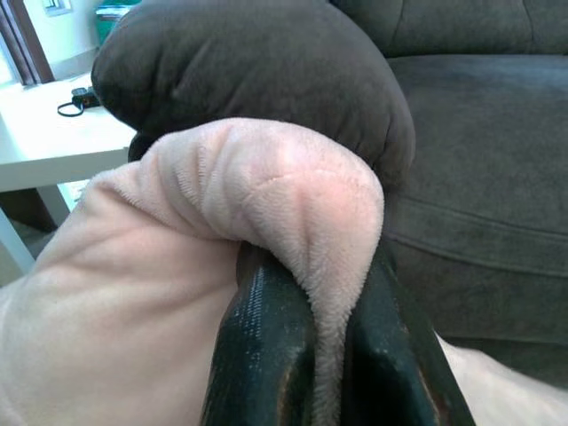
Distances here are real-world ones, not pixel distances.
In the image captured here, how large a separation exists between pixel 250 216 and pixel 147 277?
5.6cm

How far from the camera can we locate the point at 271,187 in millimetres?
63

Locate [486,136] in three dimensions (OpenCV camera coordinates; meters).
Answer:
(0.208, -0.074, 0.367)

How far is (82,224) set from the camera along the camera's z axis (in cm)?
11.4

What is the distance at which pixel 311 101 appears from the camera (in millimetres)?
245

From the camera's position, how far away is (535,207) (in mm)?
325

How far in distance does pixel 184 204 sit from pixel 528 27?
2.762 ft

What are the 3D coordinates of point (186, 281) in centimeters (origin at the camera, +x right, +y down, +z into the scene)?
(-2.9, 2.2, 10.7)

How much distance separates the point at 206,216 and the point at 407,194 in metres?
0.274

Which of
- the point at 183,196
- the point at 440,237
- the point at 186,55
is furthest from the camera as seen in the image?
the point at 440,237

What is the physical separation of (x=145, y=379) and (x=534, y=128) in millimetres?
426

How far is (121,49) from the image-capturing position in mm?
244

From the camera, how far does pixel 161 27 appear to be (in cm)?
24.0

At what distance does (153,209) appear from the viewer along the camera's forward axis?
0.105 m

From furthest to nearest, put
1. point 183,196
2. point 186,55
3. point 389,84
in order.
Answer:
point 389,84, point 186,55, point 183,196

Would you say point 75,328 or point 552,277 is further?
point 552,277

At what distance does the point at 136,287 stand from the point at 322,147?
0.071m

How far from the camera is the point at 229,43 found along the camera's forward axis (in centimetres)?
23.8

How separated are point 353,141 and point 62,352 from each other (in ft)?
0.698

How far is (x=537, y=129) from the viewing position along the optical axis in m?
0.371

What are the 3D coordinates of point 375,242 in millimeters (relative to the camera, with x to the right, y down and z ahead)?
(17, 6, 66)

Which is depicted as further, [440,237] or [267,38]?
[440,237]

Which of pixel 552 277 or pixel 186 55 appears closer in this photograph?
pixel 186 55
